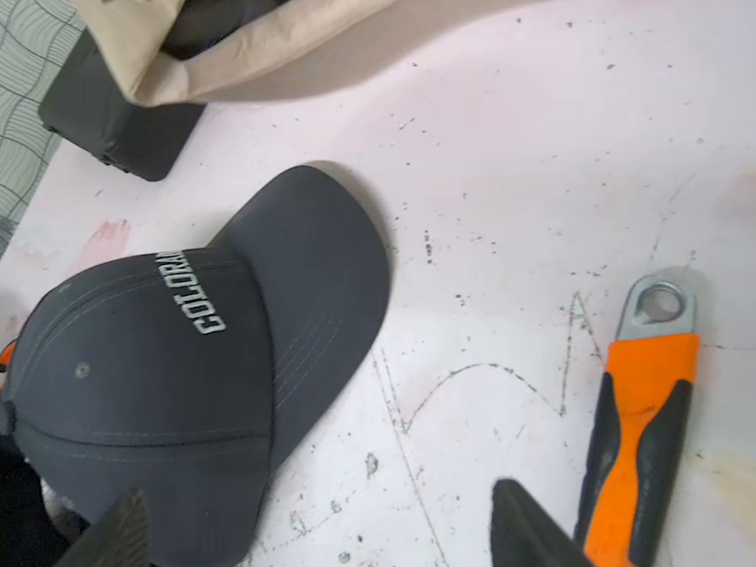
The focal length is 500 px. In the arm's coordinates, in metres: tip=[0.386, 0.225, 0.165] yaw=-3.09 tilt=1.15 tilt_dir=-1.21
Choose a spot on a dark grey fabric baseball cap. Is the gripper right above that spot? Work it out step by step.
Dark grey fabric baseball cap: pixel (183, 357)
Where the gripper would land: (520, 552)
Gap right in the picture ~ -0.128 m
Gap up in the picture ~ 0.077 m
Picture right, in the arm's axes = (cos(yaw), sin(yaw)) = (cos(-3.09), sin(-3.09)) = (-0.999, -0.052)
Picture up, in the arm's axes = (-sin(yaw), cos(yaw)) = (0.052, -0.999)
Move = gap right * picture right + gap up * picture up = -0.128 * (-0.999, -0.052) + 0.077 * (0.052, -0.999) = (0.132, -0.070) m
Target = tip + move = (0.386, 0.225) + (0.132, -0.070) = (0.518, 0.155) m
Distance to move = sqrt(0.132**2 + (-0.070)**2) = 0.149 m
Lined up (within 0.02 m)? 0.149 >= 0.02, so no
